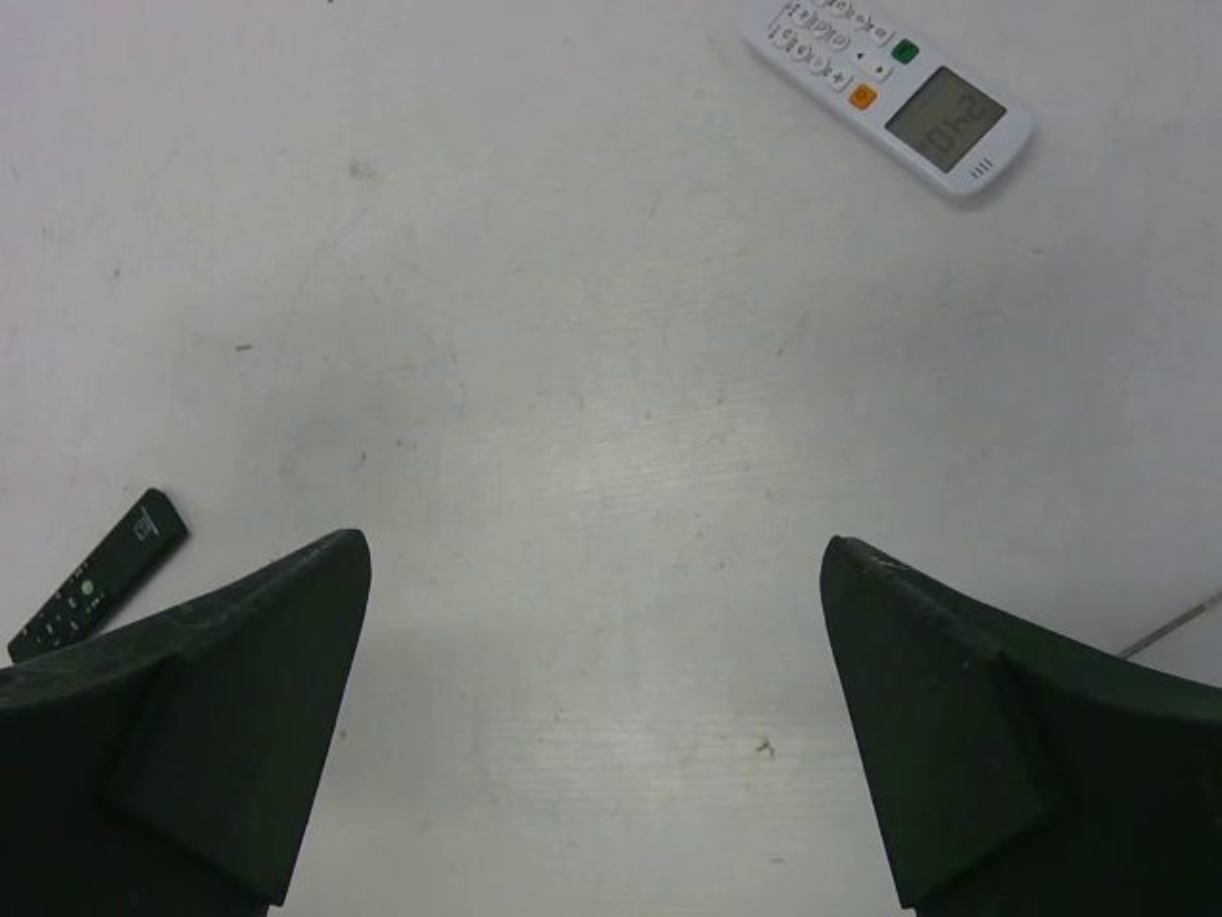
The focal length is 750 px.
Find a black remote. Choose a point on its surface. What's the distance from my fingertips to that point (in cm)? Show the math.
Where the fingertips would meet: at (592, 550), depth ≈ 14.9 cm
Black remote: at (100, 574), depth ≈ 45.8 cm
Forward = object depth − fingertip depth = 45.8 − 14.9 = 30.9 cm
Right of the fingertips ≈ -30.9 cm
Down from the fingertips ≈ 5.4 cm
Total distance = √(forward² + right² + down²) = √(30.9² + (-30.9)² + 5.4²) = 44.0 cm
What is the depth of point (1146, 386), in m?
0.311
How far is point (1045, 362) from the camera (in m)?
0.323
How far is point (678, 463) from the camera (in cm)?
36.9
